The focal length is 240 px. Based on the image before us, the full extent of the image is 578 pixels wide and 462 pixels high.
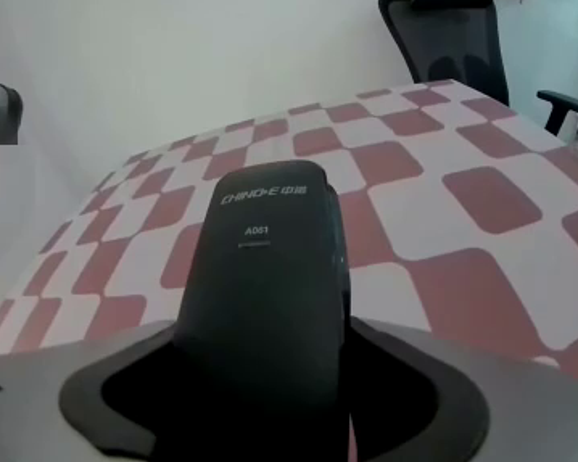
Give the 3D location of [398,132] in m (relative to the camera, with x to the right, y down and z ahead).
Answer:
(0.148, -0.127, 0.295)

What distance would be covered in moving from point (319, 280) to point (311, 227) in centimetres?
2.1

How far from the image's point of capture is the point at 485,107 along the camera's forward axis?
0.30m

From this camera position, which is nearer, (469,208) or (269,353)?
(269,353)

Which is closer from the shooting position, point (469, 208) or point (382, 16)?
point (469, 208)

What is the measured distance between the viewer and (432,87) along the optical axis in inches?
15.33

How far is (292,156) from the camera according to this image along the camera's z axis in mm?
312

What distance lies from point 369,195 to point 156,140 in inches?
43.43

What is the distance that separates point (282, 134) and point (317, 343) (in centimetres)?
35.7

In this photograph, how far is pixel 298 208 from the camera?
9.8 centimetres

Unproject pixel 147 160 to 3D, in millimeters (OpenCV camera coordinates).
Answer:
(-310, -150, 464)

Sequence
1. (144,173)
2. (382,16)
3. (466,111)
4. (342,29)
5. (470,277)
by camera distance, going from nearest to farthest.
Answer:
1. (470,277)
2. (466,111)
3. (144,173)
4. (382,16)
5. (342,29)

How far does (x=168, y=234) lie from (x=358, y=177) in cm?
21.8

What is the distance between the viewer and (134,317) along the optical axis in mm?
182

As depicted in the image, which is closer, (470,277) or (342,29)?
(470,277)

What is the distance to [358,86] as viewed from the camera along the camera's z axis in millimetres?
884

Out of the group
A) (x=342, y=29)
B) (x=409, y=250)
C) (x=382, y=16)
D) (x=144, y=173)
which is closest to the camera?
(x=409, y=250)

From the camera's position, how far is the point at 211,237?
102 mm

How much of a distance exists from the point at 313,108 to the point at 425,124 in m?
0.22

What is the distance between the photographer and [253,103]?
914 mm

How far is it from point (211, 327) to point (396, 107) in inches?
16.33

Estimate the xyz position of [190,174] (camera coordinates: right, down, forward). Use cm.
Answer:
(-15.2, -8.6, 35.1)

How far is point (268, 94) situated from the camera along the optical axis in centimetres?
89.2
